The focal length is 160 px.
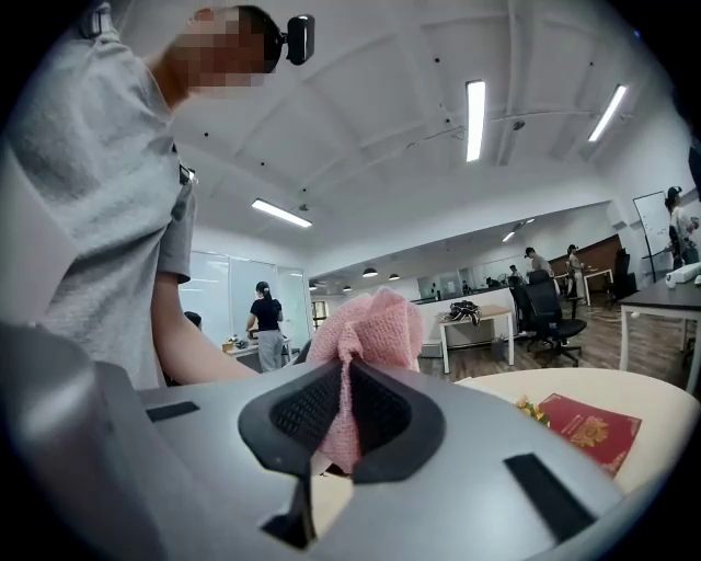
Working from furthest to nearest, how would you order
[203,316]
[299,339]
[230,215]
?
[299,339] → [230,215] → [203,316]

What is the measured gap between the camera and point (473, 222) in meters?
2.711

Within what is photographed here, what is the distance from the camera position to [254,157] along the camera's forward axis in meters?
2.250

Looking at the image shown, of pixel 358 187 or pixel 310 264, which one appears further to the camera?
pixel 310 264

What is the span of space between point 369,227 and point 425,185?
158.4cm

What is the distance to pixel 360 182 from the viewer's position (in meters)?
3.320

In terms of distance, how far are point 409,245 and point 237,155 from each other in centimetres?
366.0

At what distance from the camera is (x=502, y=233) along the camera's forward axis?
15.257 ft

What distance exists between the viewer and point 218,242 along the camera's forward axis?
2.786m

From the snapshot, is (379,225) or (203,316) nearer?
(203,316)

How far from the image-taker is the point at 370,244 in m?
3.762

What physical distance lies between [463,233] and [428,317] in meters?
1.772

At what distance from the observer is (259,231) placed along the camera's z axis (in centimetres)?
361.2

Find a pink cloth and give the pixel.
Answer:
[367,341]

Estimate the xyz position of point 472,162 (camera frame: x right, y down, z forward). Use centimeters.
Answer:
(255.9, -241.7, 258.1)

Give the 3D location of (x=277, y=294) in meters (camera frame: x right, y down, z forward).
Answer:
(-1.711, 0.389, 3.669)

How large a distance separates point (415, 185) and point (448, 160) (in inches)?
35.09

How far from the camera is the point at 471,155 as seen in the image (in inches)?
65.92
